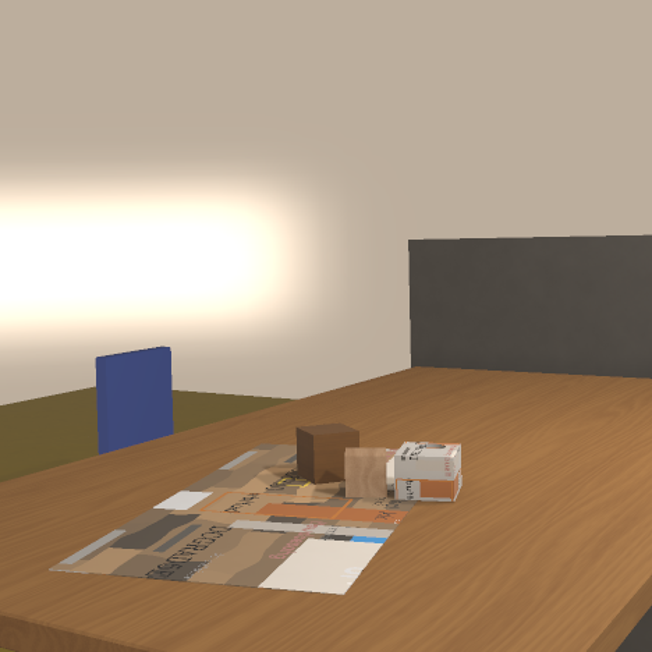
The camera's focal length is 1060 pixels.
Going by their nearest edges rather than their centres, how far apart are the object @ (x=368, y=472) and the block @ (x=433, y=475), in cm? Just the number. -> 0.9
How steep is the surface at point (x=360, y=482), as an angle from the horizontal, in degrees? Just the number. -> 90
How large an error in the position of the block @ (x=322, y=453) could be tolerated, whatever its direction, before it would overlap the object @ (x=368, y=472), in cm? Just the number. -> 2.8
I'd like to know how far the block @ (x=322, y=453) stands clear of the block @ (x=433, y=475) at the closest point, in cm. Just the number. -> 5.5
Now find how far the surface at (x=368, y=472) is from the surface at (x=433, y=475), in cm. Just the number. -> 7.1
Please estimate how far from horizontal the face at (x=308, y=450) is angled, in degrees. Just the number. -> 90
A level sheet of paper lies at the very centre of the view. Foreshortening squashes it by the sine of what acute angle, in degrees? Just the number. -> 5
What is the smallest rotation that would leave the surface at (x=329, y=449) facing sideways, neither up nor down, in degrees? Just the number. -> 0
